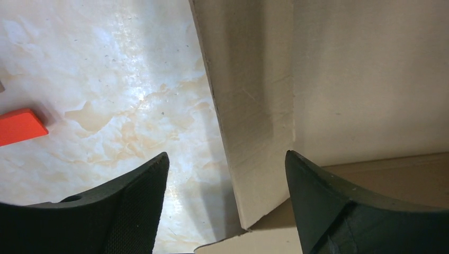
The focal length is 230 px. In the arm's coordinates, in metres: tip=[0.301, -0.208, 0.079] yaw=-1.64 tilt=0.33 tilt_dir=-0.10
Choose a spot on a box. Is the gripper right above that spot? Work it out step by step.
Box: at (326, 69)
Where the gripper would land: (228, 154)
Error right in the picture ~ 0.079 m
Error up in the picture ~ 0.040 m
Picture right, in the arm's axes = (cos(yaw), sin(yaw)) = (cos(-1.64), sin(-1.64)) = (-0.069, -0.998)
Picture up, in the arm's axes = (-sin(yaw), cos(yaw)) = (0.998, -0.069)
Move = error right * picture right + error up * picture up = 0.079 * (-0.069, -0.998) + 0.040 * (0.998, -0.069) = (0.034, -0.082) m
Target = tip + move = (0.301, -0.208) + (0.034, -0.082) = (0.335, -0.290) m
Length of the move = sqrt(0.034**2 + (-0.082)**2) = 0.089 m
Lined up (within 0.02 m)? 0.089 >= 0.02, so no
